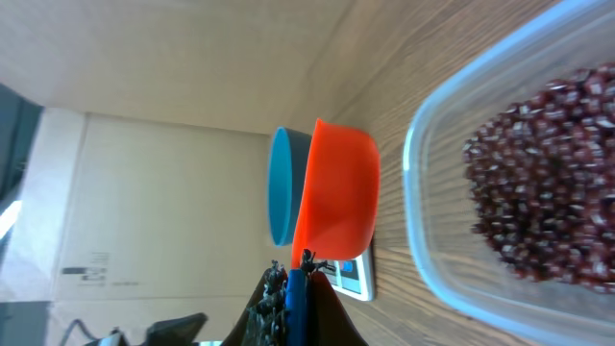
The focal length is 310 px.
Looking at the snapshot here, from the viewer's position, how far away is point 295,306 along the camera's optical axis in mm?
69

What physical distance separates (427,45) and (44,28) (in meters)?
0.67

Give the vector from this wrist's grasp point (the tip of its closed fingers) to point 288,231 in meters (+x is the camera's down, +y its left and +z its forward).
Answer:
(0.037, 0.019, 0.283)

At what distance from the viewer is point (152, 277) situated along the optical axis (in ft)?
3.48

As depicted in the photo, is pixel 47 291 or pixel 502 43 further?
pixel 47 291

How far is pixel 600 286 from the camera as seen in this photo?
5.27 inches

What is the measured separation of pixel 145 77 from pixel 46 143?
1.644 ft

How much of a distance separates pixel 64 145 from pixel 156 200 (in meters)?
0.33

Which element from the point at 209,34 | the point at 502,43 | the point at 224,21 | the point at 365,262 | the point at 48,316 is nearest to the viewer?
the point at 502,43

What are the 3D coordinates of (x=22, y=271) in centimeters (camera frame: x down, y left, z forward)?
(29.7, 83.9, 91.9)

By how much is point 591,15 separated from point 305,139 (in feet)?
1.03

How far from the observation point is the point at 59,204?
972 mm

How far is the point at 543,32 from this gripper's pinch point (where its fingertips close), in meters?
0.13

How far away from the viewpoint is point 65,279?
961mm

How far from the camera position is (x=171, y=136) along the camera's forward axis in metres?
1.10

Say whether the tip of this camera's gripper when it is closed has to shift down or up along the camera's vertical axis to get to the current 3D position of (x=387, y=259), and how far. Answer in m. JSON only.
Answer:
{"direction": "down", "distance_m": 0.062}

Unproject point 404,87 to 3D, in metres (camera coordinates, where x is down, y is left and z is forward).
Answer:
(-0.090, -0.107, 0.335)

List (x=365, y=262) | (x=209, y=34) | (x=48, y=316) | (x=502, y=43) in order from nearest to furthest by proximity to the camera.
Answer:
(x=502, y=43)
(x=365, y=262)
(x=209, y=34)
(x=48, y=316)

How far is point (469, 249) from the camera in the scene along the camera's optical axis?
0.24 m

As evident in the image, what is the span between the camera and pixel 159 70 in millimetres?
722

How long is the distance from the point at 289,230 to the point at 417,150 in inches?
8.78

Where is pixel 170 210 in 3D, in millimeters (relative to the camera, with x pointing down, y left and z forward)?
(135, 472, 1092)

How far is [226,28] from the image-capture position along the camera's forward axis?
0.56 meters

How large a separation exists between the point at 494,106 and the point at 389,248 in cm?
21.5

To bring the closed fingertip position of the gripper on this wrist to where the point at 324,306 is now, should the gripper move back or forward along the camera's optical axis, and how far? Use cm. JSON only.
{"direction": "back", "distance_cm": 2.6}

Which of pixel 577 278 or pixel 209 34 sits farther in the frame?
pixel 209 34

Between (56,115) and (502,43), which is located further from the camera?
(56,115)
